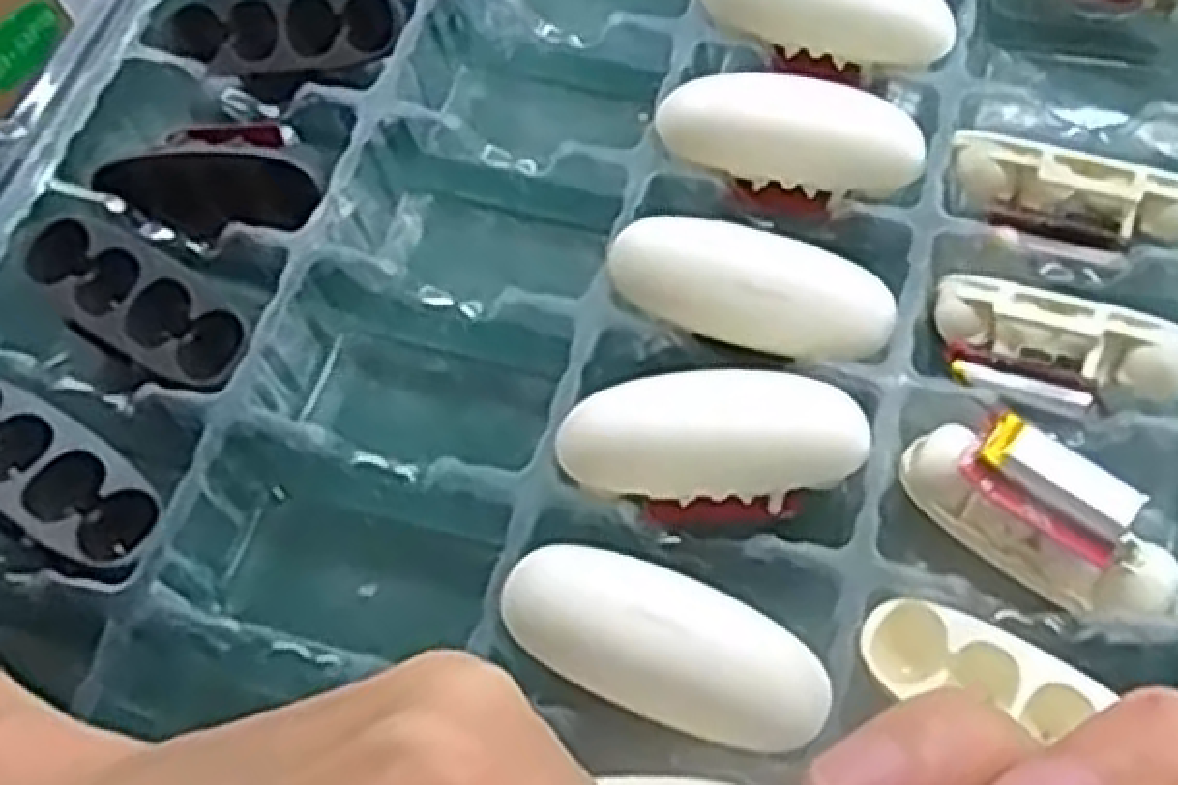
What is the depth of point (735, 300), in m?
0.291
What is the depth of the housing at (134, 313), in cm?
30.2
